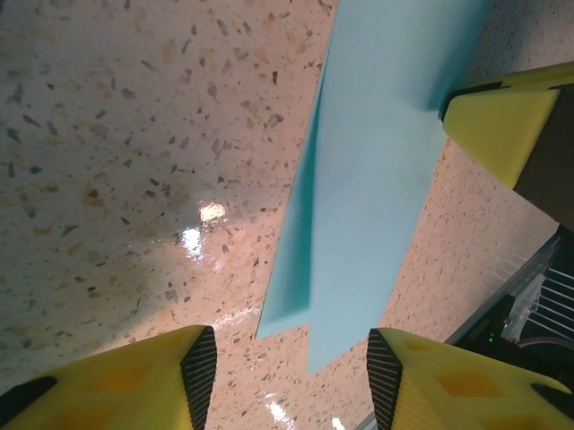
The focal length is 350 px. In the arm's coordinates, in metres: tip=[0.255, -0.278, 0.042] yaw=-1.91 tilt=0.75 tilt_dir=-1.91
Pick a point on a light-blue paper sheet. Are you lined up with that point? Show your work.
Light-blue paper sheet: at (399, 53)
Spot straight below the gripper: (225, 285)
Offset right in the picture ≈ 0.083 m
Offset up in the picture ≈ 0.068 m
Picture right, in the arm's axes = (cos(yaw), sin(yaw)) = (cos(-1.91), sin(-1.91)) = (-0.333, -0.943)
Picture up, in the arm's axes = (-sin(yaw), cos(yaw)) = (0.943, -0.333)
Move = offset right × picture right + offset up × picture up = 0.083 × (-0.333, -0.943) + 0.068 × (0.943, -0.333) = (0.036, -0.101) m
Target = tip + move = (0.255, -0.278) + (0.036, -0.101) = (0.291, -0.379) m
Distance to move = √(0.036² + (-0.101)²) = 0.107 m
Lined up (within 0.02 m)? 0.107 ≥ 0.02, so no
